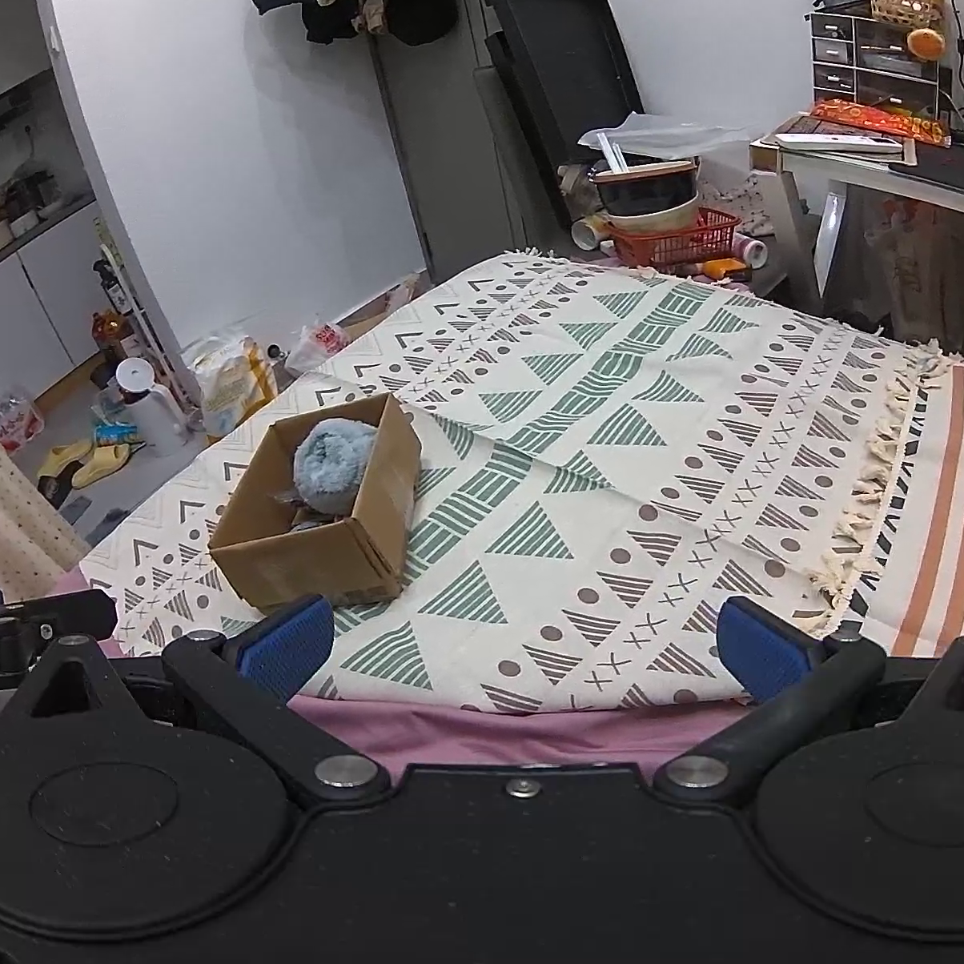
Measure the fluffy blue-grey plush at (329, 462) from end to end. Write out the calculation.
Real size ≈ 8.9 cm
Edge pixels: (315, 509), (343, 419)
Size in the image = √((343 - 315)² + (509 - 419)²) = 94 px
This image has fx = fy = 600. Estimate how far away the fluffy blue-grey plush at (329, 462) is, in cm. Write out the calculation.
Distance = focal length × real size / size in the image = 600 × 8.9 / 94 = 56.8 cm
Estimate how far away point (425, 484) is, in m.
0.628
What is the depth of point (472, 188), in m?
1.689
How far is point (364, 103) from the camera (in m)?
1.620
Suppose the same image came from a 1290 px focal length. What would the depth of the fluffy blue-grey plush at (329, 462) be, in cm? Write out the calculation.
Distance = focal length × real size / size in the image = 1290 × 8.9 / 94 = 122.1 cm
